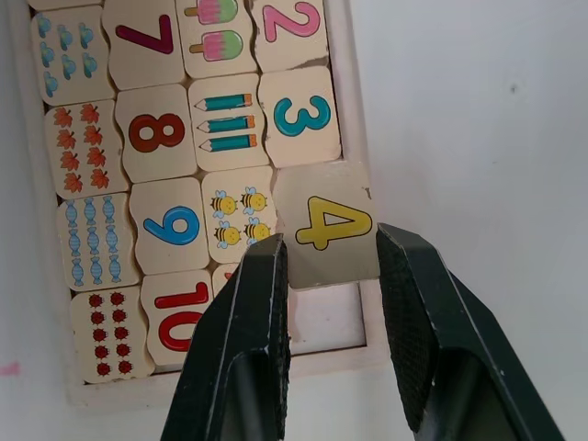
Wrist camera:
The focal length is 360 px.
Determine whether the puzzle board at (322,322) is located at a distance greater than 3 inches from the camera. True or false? True.
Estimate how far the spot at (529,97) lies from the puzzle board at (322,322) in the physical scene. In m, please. Around 0.120 metres.
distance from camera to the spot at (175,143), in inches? Around 5.3 inches.
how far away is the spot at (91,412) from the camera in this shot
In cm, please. Around 14.6 centimetres.
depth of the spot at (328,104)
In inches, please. Around 5.3 inches.
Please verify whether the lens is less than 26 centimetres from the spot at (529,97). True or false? True.
